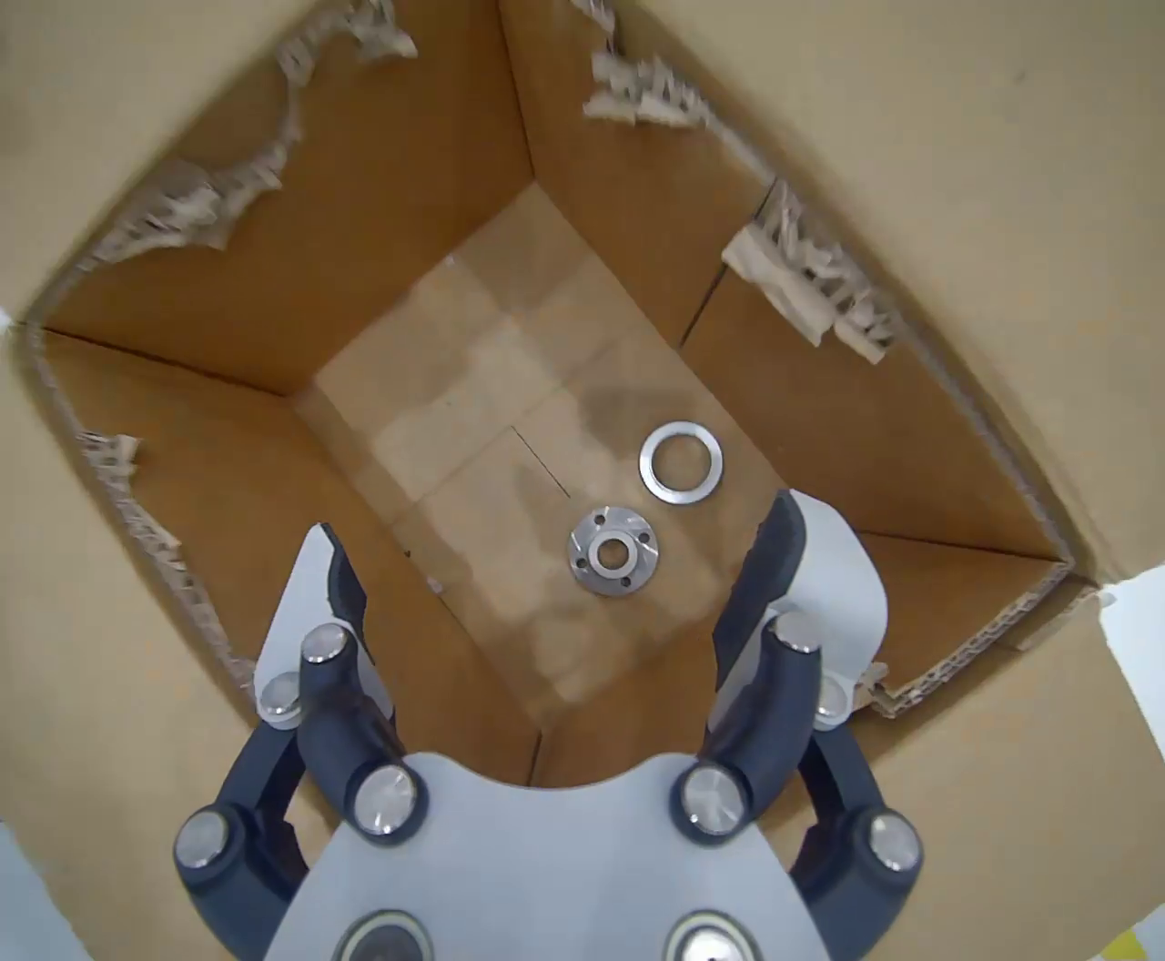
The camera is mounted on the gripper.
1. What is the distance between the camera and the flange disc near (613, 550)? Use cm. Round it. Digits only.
28
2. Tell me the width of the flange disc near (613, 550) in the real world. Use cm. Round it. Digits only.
6
